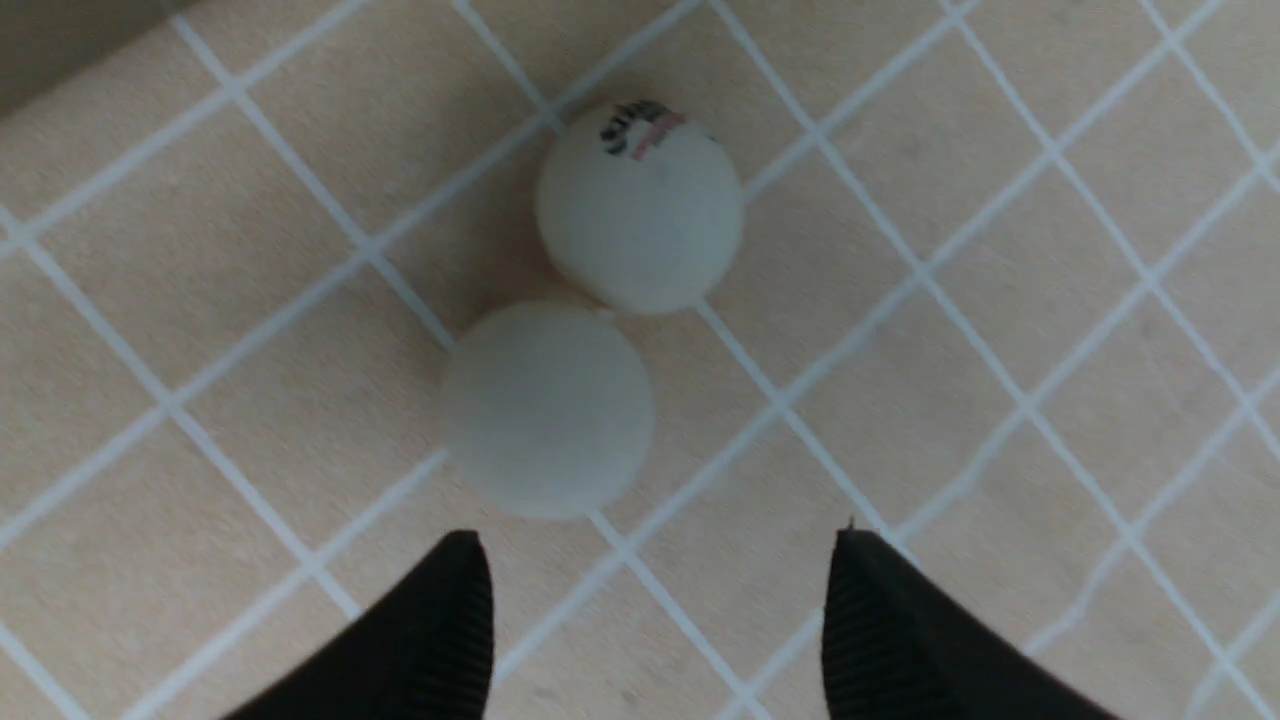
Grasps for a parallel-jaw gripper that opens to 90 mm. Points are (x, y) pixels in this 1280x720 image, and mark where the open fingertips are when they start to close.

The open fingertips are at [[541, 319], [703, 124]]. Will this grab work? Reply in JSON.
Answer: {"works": false, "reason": "blocked"}

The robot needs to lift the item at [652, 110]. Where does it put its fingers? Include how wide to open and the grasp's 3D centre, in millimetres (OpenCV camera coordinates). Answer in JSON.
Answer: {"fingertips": [[506, 125], [739, 326]], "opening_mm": 63, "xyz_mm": [-4, -30, 187]}

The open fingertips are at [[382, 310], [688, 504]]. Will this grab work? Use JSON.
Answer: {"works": true}

